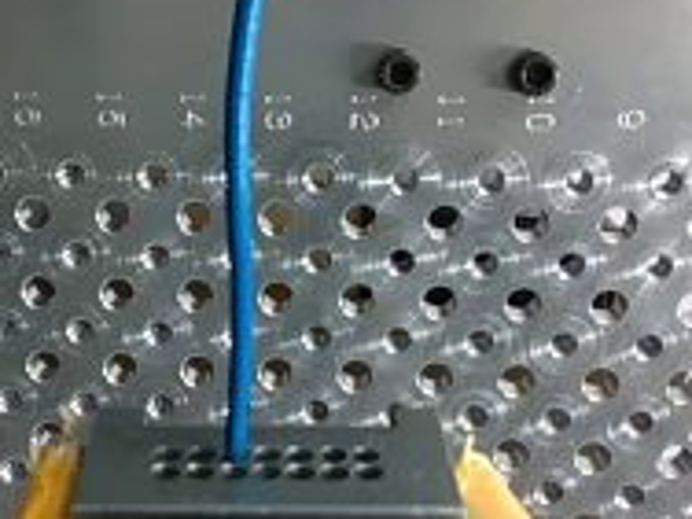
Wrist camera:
At what distance from the camera does point column 351, row 9 appear, in inches? A rough figure will do. Tell me briefly.
Answer:
In camera coordinates, point column 351, row 9 has a depth of 10 in.
Please tell me the depth of point column 193, row 318 as seen from the camera. (in inches) A rough figure will do. Tell me briefly.
Answer:
The range from the camera to point column 193, row 318 is 11 in.
Quick one: depth of point column 266, row 266, in inches? A rough figure will do. Tell me briefly.
Answer:
The estimated depth of point column 266, row 266 from the camera is 11 in.
what is distance of point column 609, row 491 to the camera
(in inches) A rough figure will do. Tell me briefly.
Answer:
In camera coordinates, point column 609, row 491 has a depth of 11 in.
What depth would a depth sensor at the camera report for point column 322, row 314, in inches? A rough figure will do. Tell me briefly.
Answer:
The distance between the lens and point column 322, row 314 is 11 in.
How far is point column 351, row 9 from point column 322, row 314, in inches? A rough figure will do. Tell me briefly.
Answer:
The straight-line distance between point column 351, row 9 and point column 322, row 314 is 3 in.
Give the depth of point column 362, row 329 relative to the camera. (in inches) A rough figure will do. Tell me briefly.
Answer:
The distance from the camera to point column 362, row 329 is 11 in.
